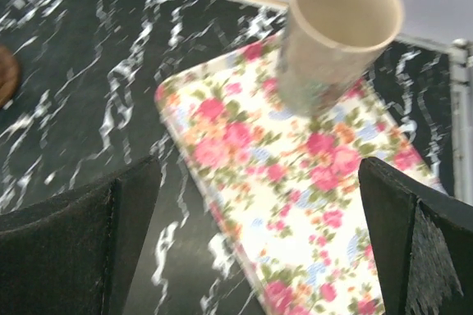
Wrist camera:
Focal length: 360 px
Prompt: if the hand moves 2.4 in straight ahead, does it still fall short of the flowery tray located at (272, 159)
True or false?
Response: True

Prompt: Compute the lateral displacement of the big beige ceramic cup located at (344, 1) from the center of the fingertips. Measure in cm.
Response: Right 7.1 cm

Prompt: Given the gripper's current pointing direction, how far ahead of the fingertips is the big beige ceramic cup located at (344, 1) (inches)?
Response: Around 8.0 in

